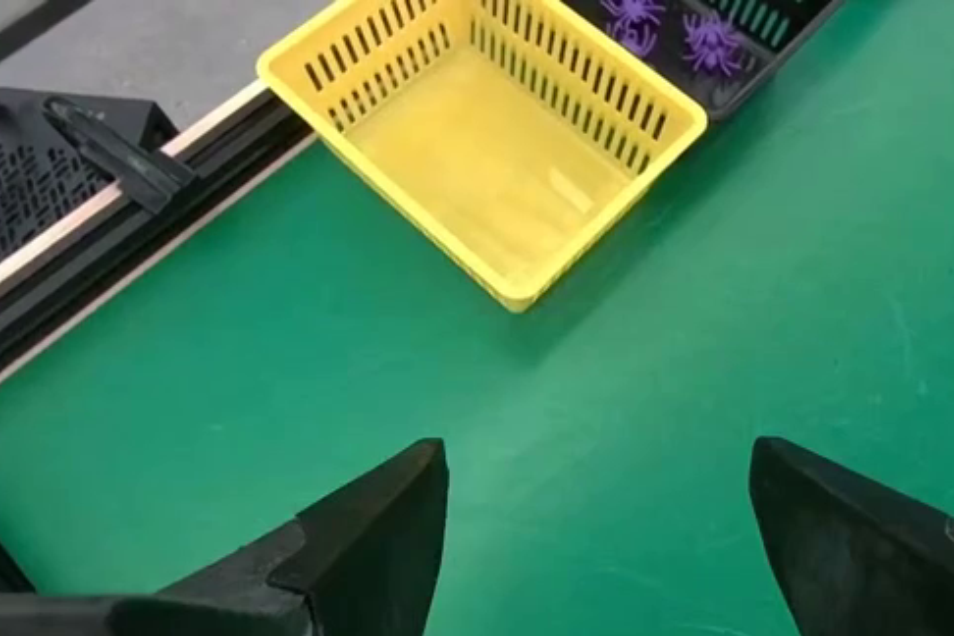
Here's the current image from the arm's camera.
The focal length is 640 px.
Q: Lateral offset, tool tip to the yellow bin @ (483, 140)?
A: left by 3.9 centimetres
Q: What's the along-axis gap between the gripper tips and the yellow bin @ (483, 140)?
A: 22.4 centimetres
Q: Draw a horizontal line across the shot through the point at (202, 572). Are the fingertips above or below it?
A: above
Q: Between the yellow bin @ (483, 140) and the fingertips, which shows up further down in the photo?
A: the fingertips
